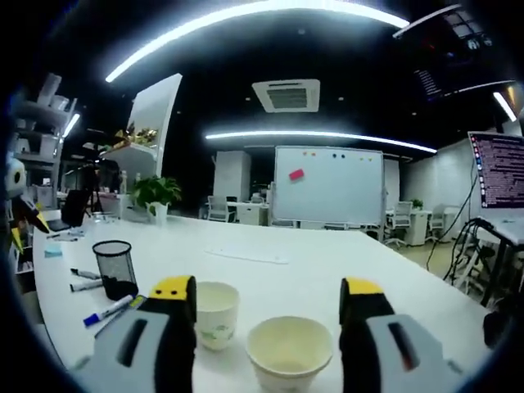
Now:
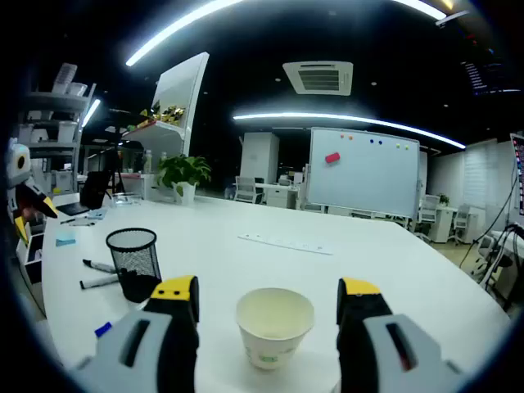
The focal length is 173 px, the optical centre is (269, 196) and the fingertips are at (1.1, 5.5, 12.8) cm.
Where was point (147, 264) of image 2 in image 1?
[125, 272]
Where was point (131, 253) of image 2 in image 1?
[113, 259]
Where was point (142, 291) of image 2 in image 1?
[122, 294]
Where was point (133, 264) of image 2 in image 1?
[114, 272]
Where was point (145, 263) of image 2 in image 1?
[123, 271]
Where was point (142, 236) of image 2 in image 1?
[123, 246]
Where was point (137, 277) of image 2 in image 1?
[118, 282]
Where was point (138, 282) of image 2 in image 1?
[120, 287]
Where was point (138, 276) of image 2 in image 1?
[118, 282]
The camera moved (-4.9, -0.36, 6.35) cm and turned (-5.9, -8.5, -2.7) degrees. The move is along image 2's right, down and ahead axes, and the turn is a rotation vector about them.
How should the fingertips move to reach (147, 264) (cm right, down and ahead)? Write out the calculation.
Match in image 1: (125, 272)
Lens distortion: too large to triangulate
Depth ≈ 18.4 cm
Right of the camera ≈ -17.0 cm
Down from the camera ≈ 9.4 cm
From the fingertips = (right, down, depth) - fingertips = (-17.0, 9.4, 18.4) - (1.1, 5.5, 12.8) = (-18.1, 3.9, 5.6) cm
Between the fingers? no
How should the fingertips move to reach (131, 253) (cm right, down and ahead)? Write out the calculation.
Match in image 1: (113, 259)
Lens distortion: too large to triangulate
Depth ≈ 16.1 cm
Right of the camera ≈ -17.8 cm
Down from the camera ≈ 7.3 cm
From the fingertips = (right, down, depth) - fingertips = (-17.8, 7.3, 16.1) - (1.1, 5.5, 12.8) = (-18.9, 1.8, 3.3) cm
Between the fingers? no
